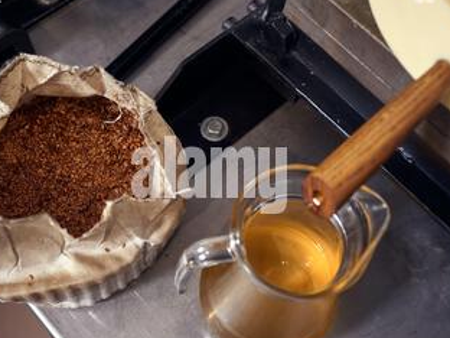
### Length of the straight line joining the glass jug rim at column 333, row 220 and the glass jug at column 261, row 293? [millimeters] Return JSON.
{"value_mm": 69}

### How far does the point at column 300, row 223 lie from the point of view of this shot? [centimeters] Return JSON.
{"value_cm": 73}

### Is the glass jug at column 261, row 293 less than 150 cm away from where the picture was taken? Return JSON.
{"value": true}

